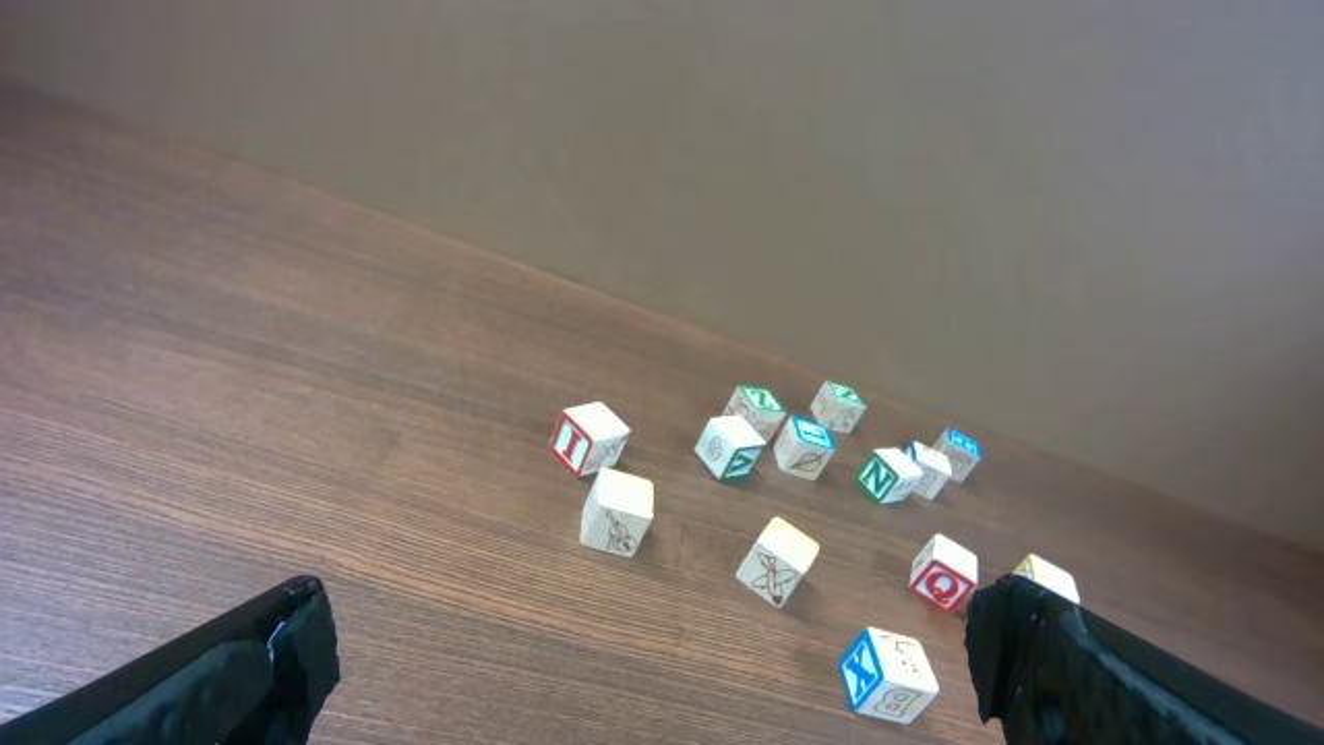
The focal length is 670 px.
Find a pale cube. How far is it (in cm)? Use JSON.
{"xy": [783, 551], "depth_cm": 36.0}
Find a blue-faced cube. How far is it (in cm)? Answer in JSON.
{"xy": [890, 679], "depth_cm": 31.1}
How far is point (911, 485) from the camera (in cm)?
50.4
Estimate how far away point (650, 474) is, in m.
0.423
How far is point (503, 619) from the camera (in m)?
0.292
